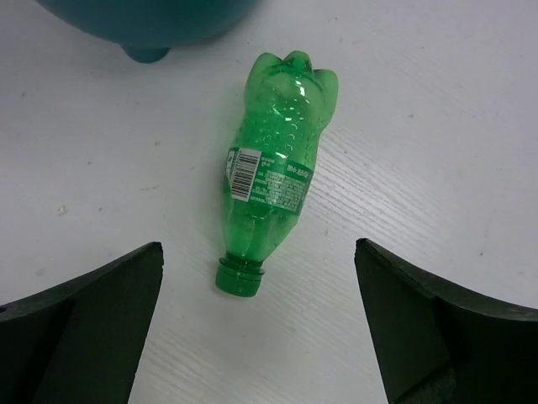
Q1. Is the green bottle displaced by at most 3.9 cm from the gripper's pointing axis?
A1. yes

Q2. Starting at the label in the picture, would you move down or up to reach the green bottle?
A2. up

